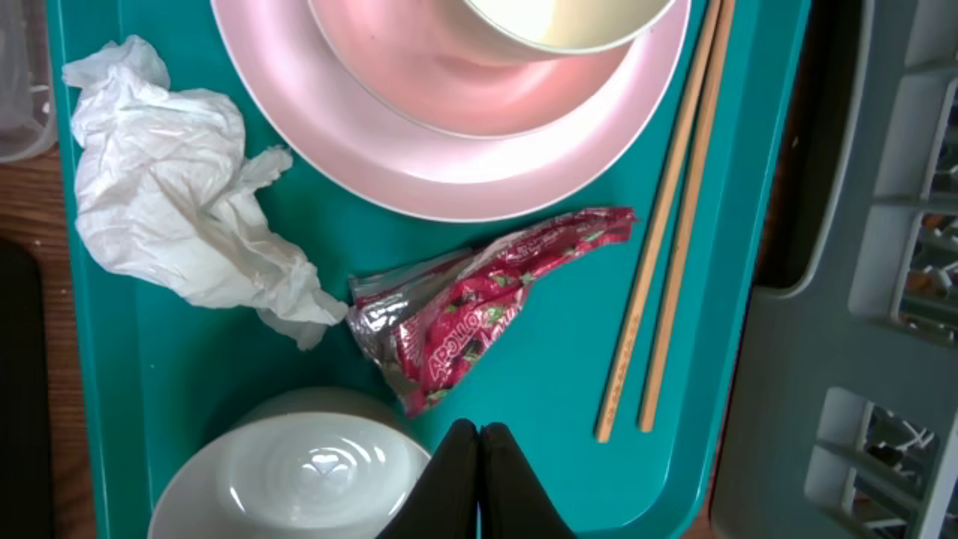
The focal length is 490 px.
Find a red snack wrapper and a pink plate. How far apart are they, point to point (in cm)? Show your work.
Red snack wrapper: pixel (437, 307), depth ≈ 18.9 cm
Pink plate: pixel (470, 99), depth ≈ 20.1 cm
Gap across the image ≈ 8.6 cm
Depth gap = 20.1 - 18.9 = 1.2 cm
Distance = √(gap across the image² + depth gap²) = √(8.6² + 1.2²) = 8.7 cm
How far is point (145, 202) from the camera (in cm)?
16.0
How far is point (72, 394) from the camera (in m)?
0.21
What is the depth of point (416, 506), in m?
0.06
